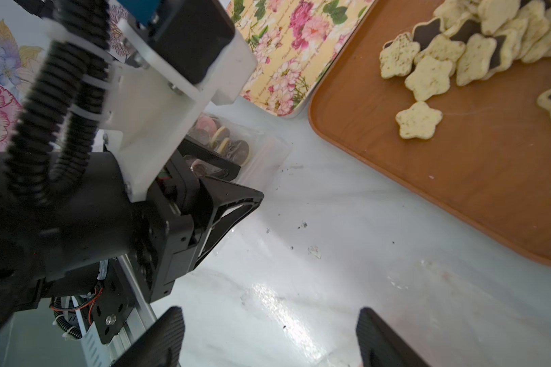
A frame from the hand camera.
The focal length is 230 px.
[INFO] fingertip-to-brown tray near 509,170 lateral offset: right: 159 mm
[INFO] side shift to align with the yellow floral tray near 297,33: right: 29 mm
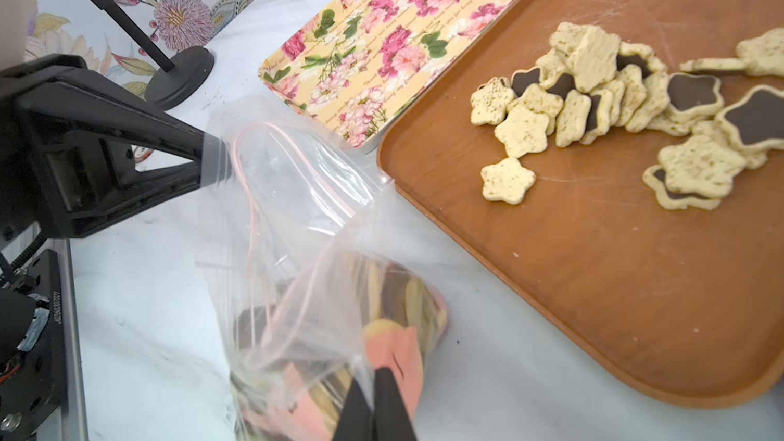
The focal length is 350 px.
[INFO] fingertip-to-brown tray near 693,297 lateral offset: right: 138 mm
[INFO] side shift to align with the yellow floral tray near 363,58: left: 14 mm
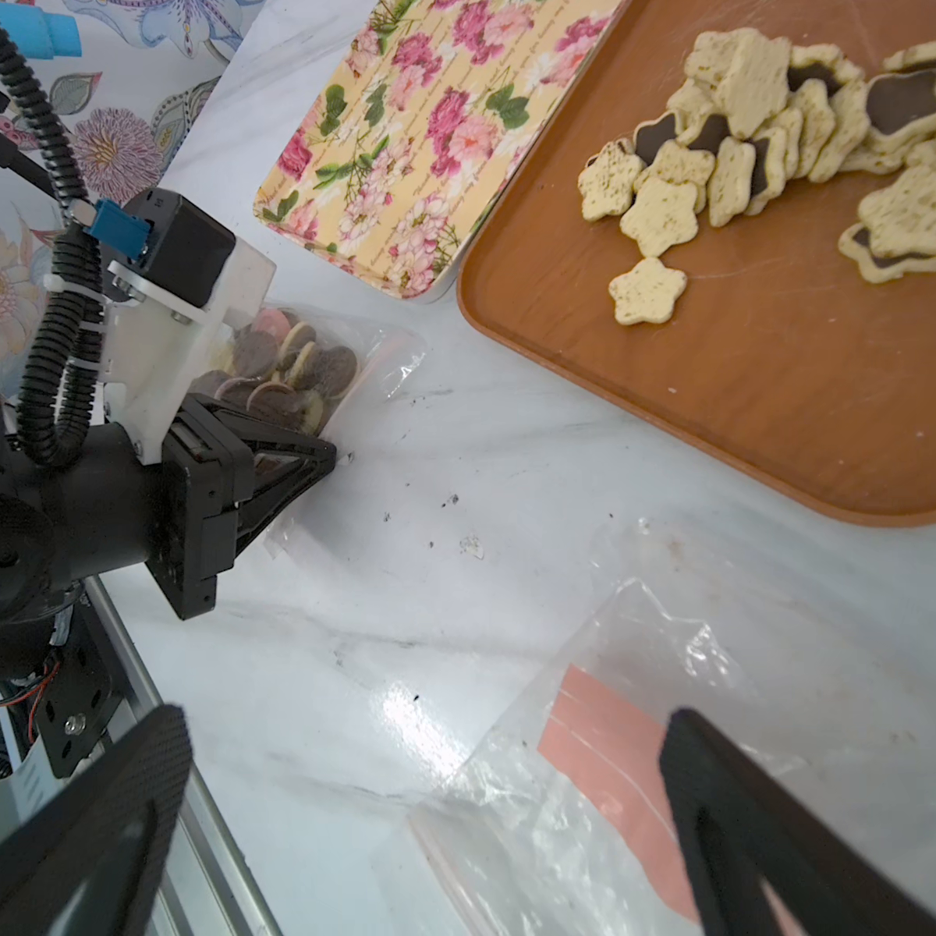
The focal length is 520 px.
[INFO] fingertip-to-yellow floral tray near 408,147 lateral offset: left: 14 mm
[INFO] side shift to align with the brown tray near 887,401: right: 155 mm
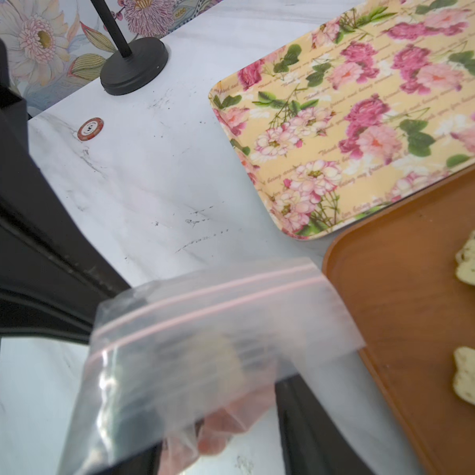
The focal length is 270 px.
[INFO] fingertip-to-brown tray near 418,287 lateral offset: right: 118 mm
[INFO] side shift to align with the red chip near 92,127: left: 184 mm
